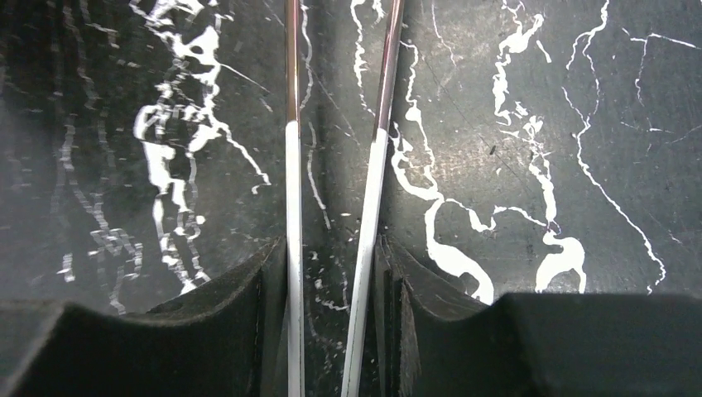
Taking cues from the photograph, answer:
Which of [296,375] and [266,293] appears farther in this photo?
[296,375]

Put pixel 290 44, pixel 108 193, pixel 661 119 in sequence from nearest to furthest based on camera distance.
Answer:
pixel 661 119
pixel 290 44
pixel 108 193

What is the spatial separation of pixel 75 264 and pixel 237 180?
11.2 cm

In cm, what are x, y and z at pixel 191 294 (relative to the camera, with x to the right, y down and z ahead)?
(-4.0, 2.3, 9.0)

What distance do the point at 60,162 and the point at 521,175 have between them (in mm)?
257

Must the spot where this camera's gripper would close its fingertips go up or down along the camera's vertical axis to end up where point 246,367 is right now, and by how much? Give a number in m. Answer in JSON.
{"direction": "down", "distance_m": 0.026}

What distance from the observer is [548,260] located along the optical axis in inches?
6.05

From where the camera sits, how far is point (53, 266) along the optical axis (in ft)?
0.69

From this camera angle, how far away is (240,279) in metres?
0.10

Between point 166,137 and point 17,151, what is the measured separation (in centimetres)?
10.7

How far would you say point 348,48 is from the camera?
0.589ft

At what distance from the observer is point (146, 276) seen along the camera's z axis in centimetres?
19.5

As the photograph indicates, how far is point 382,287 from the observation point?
0.15 m

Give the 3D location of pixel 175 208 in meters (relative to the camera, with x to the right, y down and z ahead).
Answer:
(-0.096, 0.004, 0.194)

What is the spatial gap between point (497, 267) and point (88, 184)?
0.23m

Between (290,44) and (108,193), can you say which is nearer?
(290,44)

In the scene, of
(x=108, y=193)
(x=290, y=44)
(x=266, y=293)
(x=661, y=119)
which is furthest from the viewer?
(x=108, y=193)

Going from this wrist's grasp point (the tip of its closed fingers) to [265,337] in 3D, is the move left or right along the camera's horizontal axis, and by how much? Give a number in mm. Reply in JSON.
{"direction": "left", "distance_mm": 19}

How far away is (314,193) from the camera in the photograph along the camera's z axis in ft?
0.58

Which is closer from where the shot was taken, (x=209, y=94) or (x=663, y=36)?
(x=663, y=36)

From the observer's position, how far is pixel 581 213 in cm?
15.2

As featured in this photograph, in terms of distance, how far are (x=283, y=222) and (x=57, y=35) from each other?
0.19 metres

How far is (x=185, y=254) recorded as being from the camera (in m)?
0.19

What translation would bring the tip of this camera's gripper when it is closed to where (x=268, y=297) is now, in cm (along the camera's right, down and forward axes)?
(-1.9, 1.4, -3.3)

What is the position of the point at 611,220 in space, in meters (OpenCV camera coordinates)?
(0.109, 0.008, 0.150)

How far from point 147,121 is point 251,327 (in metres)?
0.16

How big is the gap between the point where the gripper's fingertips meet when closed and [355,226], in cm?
2.6
